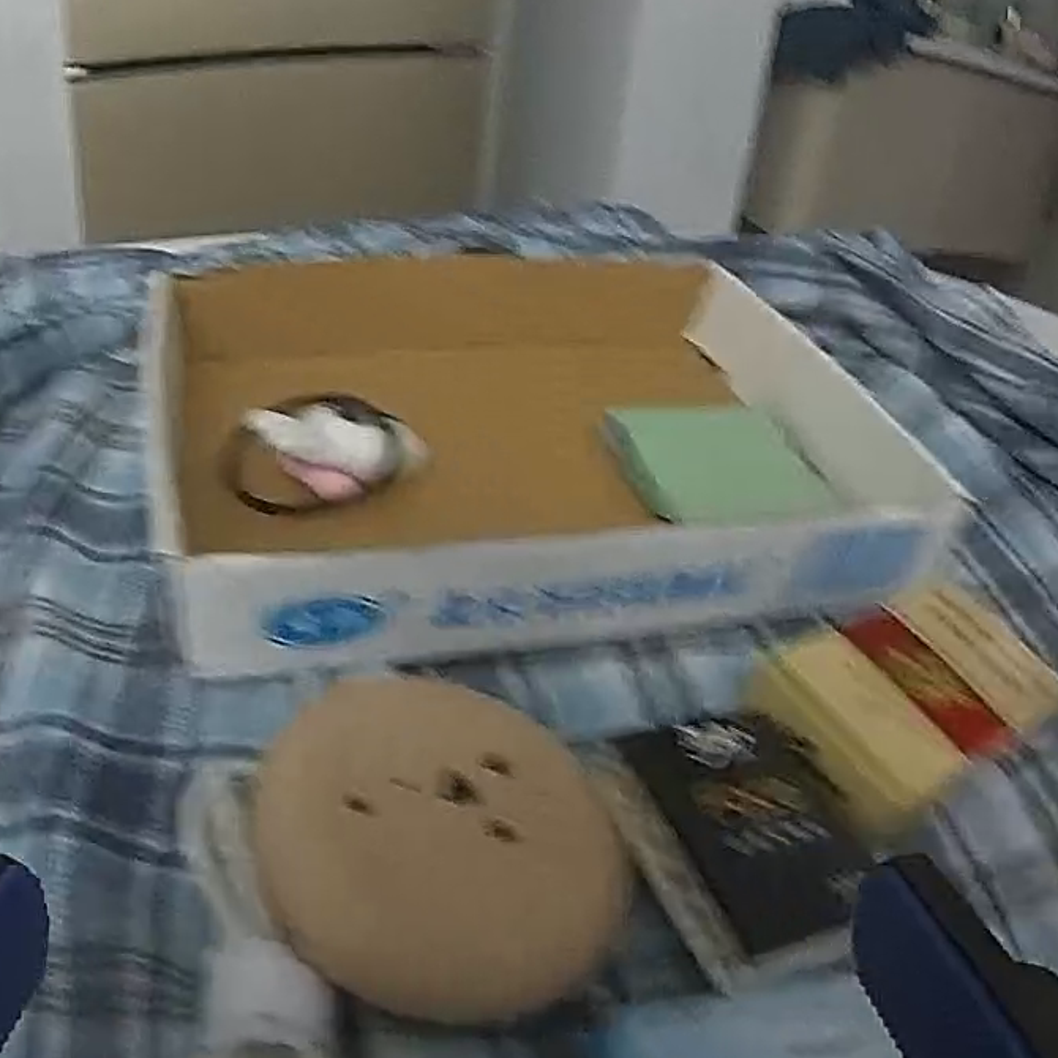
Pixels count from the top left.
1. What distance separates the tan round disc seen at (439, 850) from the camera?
Around 185 millimetres
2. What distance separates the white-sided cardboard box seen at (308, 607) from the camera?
Around 229 millimetres
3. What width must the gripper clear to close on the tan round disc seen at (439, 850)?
Around 77 millimetres
